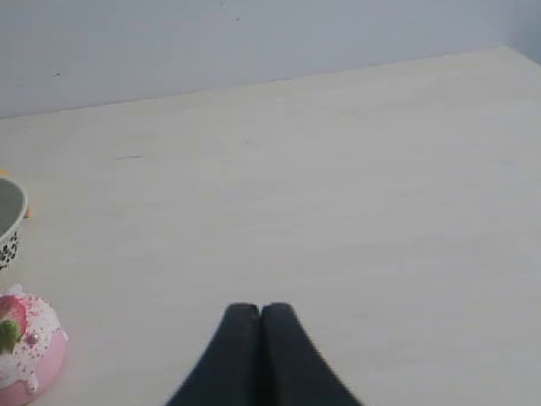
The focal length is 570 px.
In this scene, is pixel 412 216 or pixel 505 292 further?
pixel 412 216

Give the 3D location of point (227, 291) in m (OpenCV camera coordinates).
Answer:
(-0.029, 0.060, 0.392)

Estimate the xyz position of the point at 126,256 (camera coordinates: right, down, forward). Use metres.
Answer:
(-0.109, 0.040, 0.432)

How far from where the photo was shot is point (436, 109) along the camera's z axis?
0.591 m

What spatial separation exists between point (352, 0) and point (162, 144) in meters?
0.278

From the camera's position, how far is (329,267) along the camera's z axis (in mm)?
402

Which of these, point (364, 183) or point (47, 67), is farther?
point (47, 67)

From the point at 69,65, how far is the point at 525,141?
0.489m

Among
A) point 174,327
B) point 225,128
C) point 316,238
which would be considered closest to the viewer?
point 174,327

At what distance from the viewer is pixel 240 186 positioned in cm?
50.2

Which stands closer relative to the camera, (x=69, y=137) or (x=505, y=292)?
(x=505, y=292)

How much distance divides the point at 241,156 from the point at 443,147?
0.185 m

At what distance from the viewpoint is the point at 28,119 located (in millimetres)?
665

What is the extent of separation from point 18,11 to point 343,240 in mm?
447

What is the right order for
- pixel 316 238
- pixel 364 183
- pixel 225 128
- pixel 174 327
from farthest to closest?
pixel 225 128
pixel 364 183
pixel 316 238
pixel 174 327

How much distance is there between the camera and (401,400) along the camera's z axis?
30.9 centimetres

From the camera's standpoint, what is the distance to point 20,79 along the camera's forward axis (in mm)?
656

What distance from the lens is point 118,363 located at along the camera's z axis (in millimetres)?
345

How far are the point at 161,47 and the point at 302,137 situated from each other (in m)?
0.215

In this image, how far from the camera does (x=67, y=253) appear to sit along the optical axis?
44.1cm

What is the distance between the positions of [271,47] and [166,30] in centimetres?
12.3

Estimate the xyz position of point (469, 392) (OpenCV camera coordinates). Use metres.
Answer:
(0.105, 0.100, 0.312)

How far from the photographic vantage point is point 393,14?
675 mm
